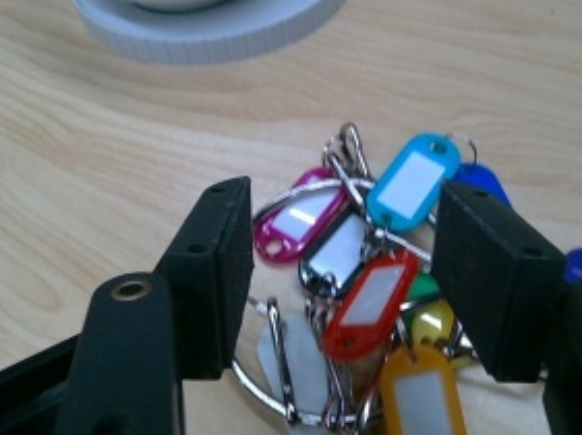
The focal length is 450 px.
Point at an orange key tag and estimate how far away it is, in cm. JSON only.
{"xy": [417, 380], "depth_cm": 12.9}
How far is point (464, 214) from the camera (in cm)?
9.1
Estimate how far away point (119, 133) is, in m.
0.208
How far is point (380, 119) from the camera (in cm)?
20.6
